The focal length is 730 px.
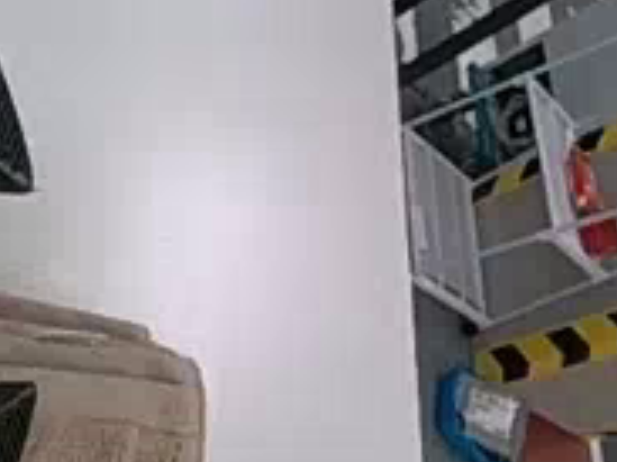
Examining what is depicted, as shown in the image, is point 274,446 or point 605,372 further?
point 605,372

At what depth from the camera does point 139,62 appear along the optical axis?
1.300 ft

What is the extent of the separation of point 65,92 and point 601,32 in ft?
8.211

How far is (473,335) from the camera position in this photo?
2.328 m

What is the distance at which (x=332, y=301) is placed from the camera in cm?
44.6

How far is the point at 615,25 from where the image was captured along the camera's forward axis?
2492mm

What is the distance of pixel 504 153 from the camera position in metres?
2.632

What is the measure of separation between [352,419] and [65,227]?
19.9 cm

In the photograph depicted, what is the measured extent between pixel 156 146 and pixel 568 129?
2.025m

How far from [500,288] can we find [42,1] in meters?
2.116

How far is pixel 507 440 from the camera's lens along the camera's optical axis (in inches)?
78.12

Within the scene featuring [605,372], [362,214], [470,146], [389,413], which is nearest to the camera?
[389,413]

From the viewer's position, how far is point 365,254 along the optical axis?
1.626ft

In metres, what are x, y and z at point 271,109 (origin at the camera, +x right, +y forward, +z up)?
(-0.024, 0.474, 0.077)

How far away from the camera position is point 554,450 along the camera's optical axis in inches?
99.27

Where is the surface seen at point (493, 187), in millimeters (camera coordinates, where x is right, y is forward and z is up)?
(635, 2548, 147)

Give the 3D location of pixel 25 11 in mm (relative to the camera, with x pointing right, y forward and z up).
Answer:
(-133, 348, 103)

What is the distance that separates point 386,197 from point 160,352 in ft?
0.942

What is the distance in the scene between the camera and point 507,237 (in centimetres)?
243.4

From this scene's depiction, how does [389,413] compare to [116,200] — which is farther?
[389,413]

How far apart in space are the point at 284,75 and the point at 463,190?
82.26 inches

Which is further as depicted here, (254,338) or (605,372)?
(605,372)

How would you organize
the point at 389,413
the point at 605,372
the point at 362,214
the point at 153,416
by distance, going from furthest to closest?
1. the point at 605,372
2. the point at 362,214
3. the point at 389,413
4. the point at 153,416
